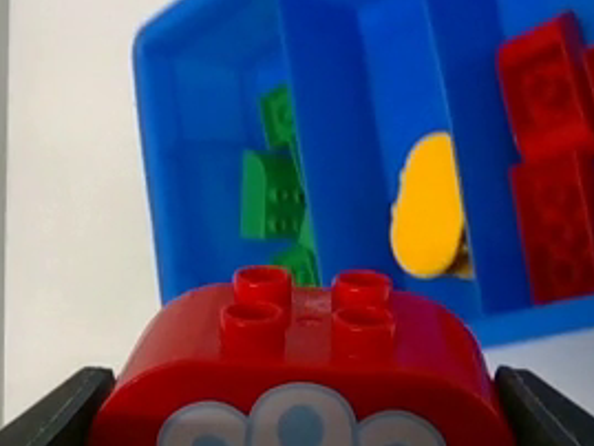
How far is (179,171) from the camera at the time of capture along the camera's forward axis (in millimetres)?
459

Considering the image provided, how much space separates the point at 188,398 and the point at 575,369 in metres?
0.28

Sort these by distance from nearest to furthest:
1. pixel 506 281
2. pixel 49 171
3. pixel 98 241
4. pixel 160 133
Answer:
pixel 506 281
pixel 160 133
pixel 98 241
pixel 49 171

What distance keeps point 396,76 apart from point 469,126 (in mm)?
96

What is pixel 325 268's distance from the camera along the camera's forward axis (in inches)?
15.52

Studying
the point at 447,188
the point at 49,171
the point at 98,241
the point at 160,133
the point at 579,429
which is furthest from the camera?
the point at 49,171

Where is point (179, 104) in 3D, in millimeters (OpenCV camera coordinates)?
(-62, -63, 471)

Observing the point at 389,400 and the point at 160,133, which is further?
the point at 160,133

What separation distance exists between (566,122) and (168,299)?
21.1 cm

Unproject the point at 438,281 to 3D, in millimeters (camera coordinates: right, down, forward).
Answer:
(67, 28, 413)

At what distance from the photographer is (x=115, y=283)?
626 mm

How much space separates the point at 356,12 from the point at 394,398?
36.7 cm

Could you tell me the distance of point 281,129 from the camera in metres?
0.49

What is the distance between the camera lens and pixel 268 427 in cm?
11.7

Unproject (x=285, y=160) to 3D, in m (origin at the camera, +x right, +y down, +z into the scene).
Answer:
(-0.006, -0.034, 0.474)

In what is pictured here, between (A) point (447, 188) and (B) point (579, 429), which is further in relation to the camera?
(A) point (447, 188)

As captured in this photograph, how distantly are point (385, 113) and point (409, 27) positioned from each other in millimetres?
44

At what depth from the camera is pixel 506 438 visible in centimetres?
11.7

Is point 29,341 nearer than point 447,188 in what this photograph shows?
No

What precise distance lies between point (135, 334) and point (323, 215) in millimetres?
249

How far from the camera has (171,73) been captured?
47.1 centimetres

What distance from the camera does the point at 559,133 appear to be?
34.7 cm

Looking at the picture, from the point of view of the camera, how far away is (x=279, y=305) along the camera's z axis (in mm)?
132
